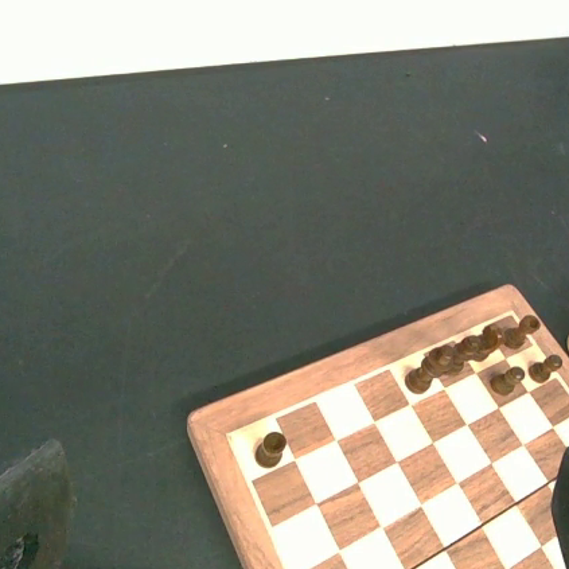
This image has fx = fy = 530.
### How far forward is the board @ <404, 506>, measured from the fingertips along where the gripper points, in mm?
Approximately 172 mm.

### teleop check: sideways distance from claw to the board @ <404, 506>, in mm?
Should be 56 mm to the right.

